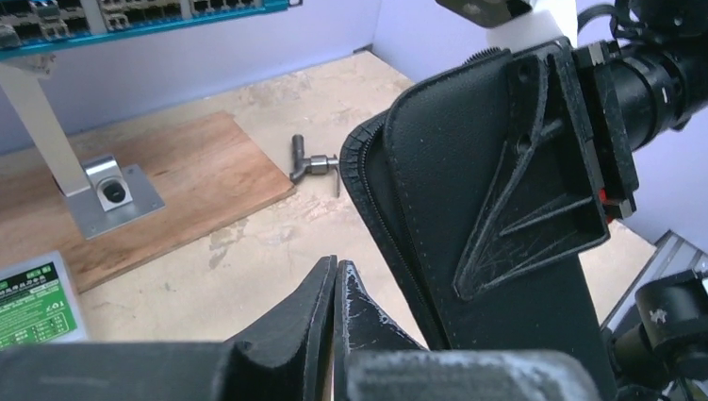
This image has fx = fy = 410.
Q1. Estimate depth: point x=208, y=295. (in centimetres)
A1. 47.8 centimetres

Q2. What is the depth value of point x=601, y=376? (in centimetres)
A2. 23.0 centimetres

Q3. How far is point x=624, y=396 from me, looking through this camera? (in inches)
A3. 17.5 inches

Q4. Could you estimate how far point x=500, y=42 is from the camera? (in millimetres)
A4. 229 millimetres

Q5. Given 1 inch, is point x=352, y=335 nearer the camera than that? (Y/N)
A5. N

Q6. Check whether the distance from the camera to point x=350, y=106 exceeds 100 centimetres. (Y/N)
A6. N

